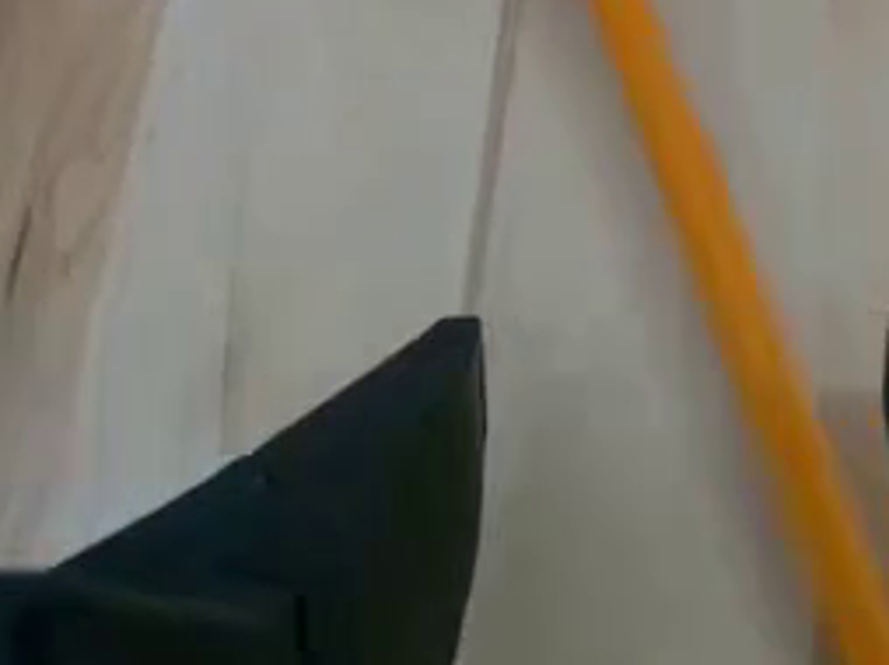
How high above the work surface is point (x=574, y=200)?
0.0 cm

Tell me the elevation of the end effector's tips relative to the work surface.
2.8 cm

